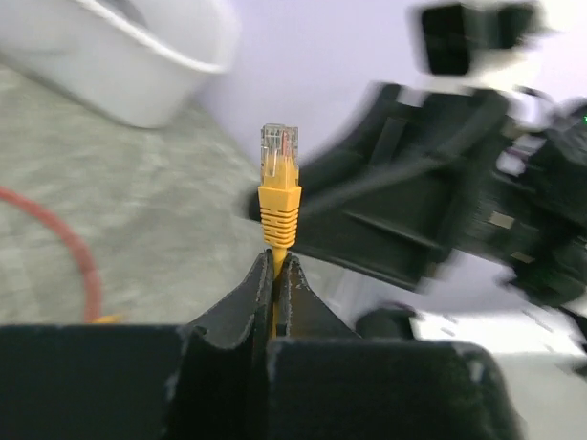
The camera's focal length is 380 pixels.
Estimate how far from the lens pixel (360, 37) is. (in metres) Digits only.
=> 0.575
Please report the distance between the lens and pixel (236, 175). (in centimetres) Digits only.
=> 62.8
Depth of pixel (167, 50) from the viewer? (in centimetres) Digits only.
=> 41.5
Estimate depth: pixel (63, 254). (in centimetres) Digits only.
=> 36.6
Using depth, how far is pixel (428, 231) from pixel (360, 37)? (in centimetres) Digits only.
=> 49.1
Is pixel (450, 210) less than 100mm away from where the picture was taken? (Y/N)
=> N
